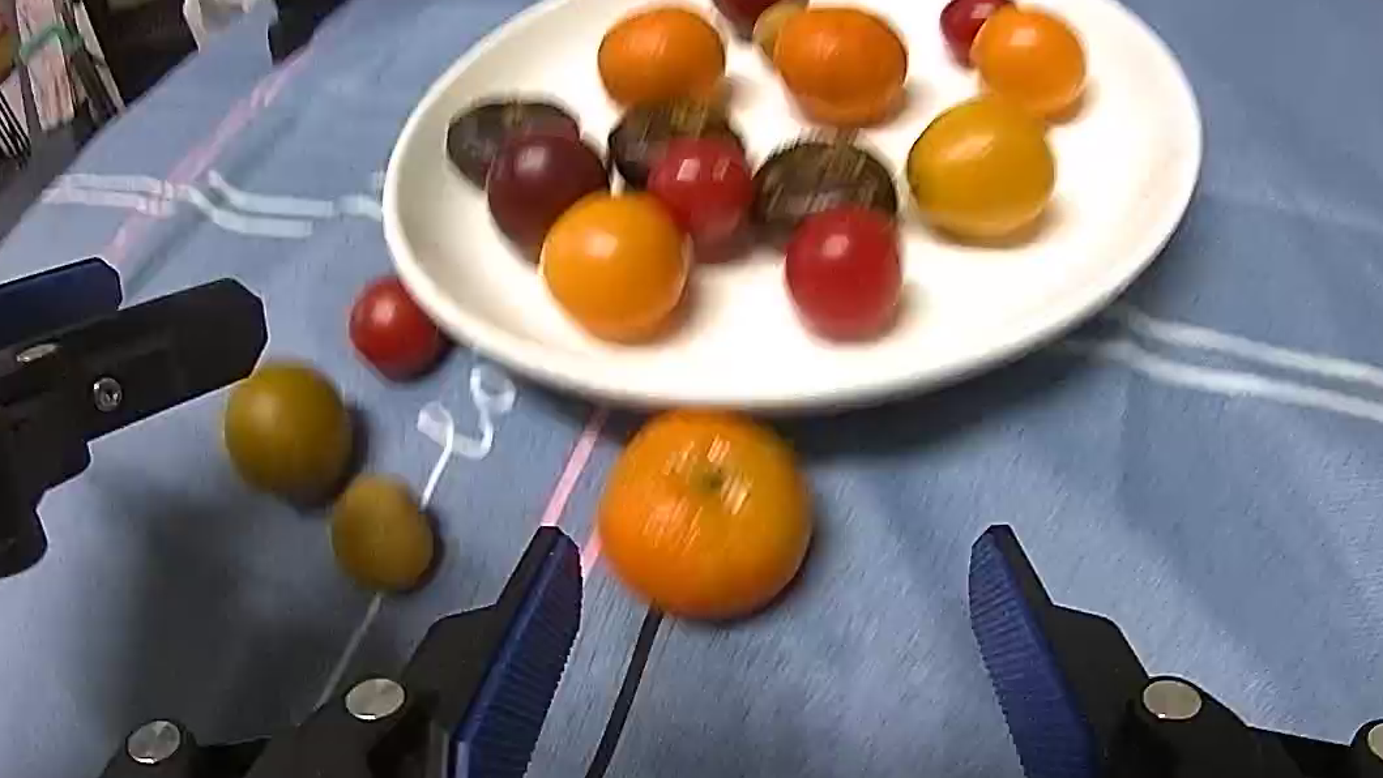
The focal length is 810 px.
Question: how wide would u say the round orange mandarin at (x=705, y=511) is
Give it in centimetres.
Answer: 4.2

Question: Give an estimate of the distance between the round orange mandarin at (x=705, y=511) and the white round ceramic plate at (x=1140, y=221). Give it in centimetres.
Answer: 13.0

